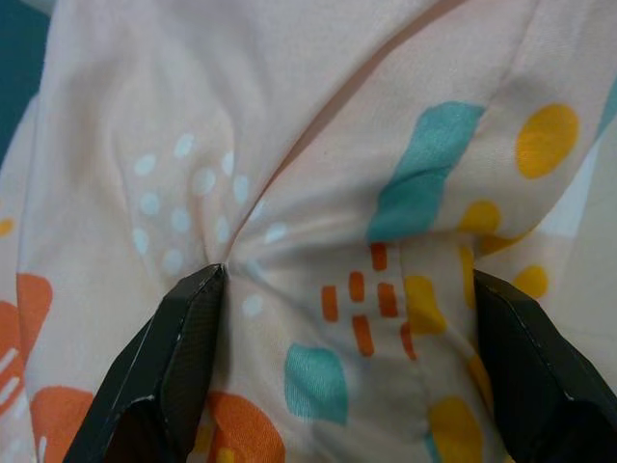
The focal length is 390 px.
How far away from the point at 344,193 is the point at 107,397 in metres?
0.06

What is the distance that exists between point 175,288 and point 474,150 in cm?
7.3

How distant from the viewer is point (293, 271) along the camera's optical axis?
9.0cm

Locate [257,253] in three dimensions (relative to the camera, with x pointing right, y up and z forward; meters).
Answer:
(-0.012, -0.006, 0.094)

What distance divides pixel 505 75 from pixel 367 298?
0.05m

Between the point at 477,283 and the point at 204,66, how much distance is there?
9.4cm

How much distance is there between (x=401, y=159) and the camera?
0.261ft

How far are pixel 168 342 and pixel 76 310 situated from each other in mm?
49

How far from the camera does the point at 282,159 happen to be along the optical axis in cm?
9.1

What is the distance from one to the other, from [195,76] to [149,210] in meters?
0.04

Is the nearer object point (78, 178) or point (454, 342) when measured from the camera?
point (454, 342)

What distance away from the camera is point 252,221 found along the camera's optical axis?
0.313ft

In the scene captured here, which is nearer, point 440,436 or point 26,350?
point 440,436

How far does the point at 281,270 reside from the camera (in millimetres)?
91

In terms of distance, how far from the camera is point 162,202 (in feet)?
0.35

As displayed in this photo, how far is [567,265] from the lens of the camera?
0.355 ft

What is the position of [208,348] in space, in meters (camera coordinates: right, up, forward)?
(-0.023, -0.029, 0.093)

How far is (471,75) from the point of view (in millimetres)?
78

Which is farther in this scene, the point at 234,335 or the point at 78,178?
the point at 78,178

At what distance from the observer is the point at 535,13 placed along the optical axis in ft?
0.26

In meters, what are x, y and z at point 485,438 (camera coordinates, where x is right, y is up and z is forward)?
(0.038, -0.044, 0.081)
